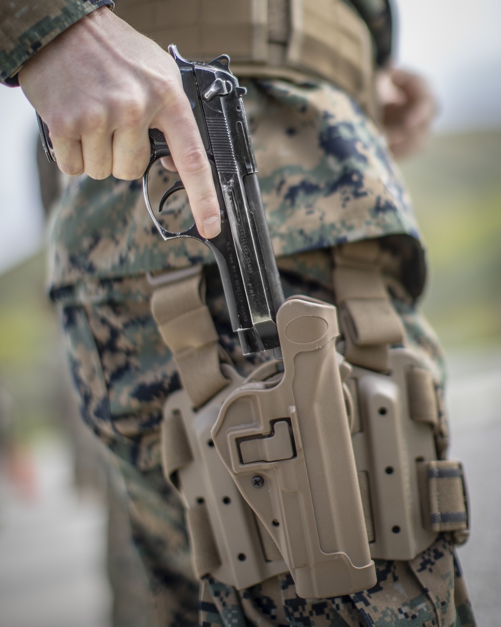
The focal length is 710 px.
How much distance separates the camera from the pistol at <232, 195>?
~0.455 meters

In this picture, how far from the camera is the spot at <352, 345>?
~0.495 meters

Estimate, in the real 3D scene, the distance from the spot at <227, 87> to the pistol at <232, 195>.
~0.067 meters

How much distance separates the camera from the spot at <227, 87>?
~0.447 meters

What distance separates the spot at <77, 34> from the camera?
~0.403 meters

